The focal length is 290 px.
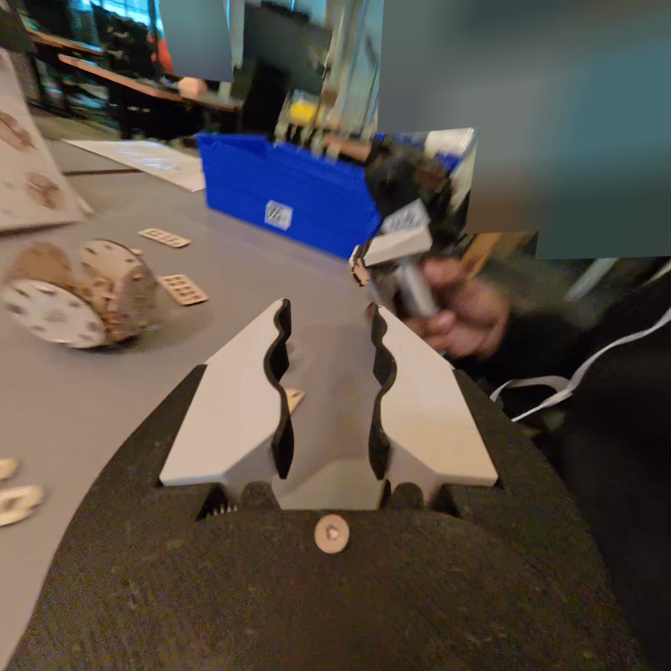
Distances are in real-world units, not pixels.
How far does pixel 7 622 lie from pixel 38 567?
0.056 feet

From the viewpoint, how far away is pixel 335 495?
0.603 feet

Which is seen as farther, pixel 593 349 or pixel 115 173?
pixel 115 173

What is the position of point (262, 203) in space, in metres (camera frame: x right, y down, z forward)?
(-0.116, -0.210, 0.463)

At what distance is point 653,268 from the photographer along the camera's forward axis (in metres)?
1.858

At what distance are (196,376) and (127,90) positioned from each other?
8.712ft

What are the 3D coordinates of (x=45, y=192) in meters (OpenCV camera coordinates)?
(-0.318, -0.157, 0.321)

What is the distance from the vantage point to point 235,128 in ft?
7.711

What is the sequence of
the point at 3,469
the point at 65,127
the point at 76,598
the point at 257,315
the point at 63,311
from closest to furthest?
the point at 76,598 → the point at 3,469 → the point at 63,311 → the point at 257,315 → the point at 65,127

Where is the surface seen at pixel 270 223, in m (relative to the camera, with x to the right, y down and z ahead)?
(-0.109, -0.186, 0.483)

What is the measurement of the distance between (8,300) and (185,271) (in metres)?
0.164

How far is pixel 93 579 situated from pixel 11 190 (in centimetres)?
41.9

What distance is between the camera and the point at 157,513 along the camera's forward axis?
57mm

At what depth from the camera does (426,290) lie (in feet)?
0.689

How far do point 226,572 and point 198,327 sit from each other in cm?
25.0

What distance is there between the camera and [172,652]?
0.039 metres

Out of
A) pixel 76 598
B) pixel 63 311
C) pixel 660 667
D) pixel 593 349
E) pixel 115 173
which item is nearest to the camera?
pixel 76 598

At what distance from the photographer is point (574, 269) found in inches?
100.98

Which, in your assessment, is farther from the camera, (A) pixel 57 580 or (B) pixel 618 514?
(B) pixel 618 514

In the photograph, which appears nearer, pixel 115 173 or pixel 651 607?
pixel 651 607

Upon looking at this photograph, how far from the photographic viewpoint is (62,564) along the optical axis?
0.050 meters

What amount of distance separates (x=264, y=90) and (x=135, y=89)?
752 millimetres

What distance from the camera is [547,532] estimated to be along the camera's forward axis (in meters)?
0.054
